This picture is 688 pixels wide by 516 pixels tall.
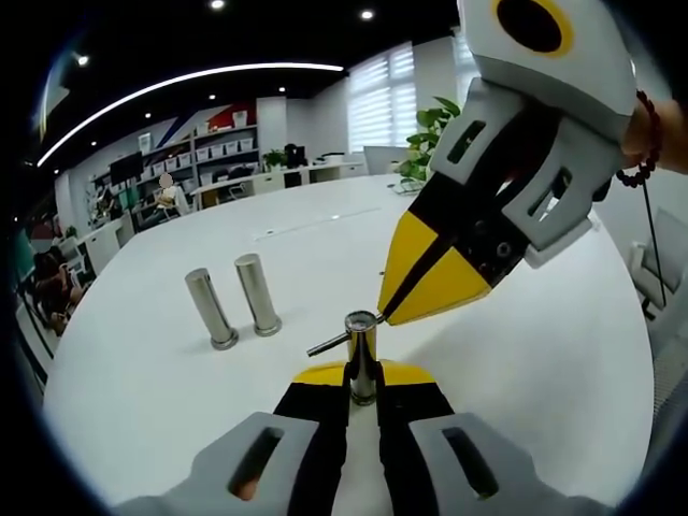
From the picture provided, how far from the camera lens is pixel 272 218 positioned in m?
0.495

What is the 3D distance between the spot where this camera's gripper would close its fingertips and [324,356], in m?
0.047

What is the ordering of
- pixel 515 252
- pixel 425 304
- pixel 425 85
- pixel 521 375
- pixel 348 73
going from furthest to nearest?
pixel 348 73 → pixel 425 85 → pixel 521 375 → pixel 425 304 → pixel 515 252

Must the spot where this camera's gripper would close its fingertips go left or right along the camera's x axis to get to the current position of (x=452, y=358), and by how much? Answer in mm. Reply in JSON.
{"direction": "right", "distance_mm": 63}

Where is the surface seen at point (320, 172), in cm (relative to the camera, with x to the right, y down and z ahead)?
(-59.1, -143.7, 343.6)

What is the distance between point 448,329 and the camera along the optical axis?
16.8 centimetres

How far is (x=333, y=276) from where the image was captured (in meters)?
0.251

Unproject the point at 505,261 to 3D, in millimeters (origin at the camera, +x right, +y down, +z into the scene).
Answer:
(52, 0, 69)

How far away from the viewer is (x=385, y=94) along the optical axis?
2.961 m

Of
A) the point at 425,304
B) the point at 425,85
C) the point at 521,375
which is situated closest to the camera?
the point at 425,304

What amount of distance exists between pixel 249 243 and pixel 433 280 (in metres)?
0.350

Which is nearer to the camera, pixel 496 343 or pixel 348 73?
pixel 496 343

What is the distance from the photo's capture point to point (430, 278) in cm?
8.6

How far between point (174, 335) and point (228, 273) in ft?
0.401

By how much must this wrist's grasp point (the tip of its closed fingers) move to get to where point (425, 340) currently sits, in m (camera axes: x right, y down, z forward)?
(0.047, 0.000, 0.045)

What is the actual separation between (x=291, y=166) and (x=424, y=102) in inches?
86.20

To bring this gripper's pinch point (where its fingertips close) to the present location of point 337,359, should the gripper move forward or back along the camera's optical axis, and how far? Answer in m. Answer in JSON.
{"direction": "forward", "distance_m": 0.034}

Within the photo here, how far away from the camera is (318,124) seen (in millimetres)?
4859

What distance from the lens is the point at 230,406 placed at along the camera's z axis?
0.108 meters

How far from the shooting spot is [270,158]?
116.88 inches

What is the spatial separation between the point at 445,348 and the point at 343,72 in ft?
16.865

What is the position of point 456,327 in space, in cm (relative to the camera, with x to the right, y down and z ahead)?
(8.1, 5.3, 16.9)

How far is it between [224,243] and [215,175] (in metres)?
4.901

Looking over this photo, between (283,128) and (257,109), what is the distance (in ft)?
2.714

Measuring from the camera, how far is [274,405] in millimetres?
114

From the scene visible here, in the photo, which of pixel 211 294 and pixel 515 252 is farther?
pixel 211 294

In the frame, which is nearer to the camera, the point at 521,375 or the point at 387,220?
the point at 521,375
